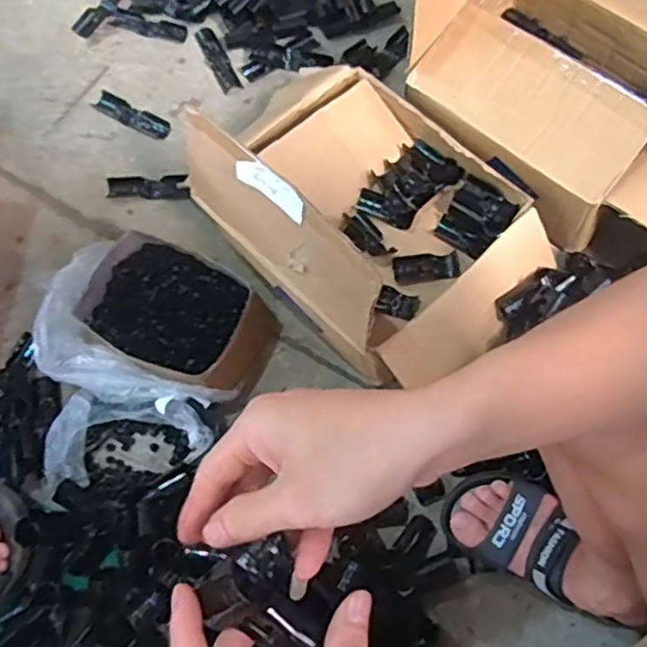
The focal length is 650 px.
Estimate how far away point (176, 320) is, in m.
0.808
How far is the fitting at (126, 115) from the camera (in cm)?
100.6
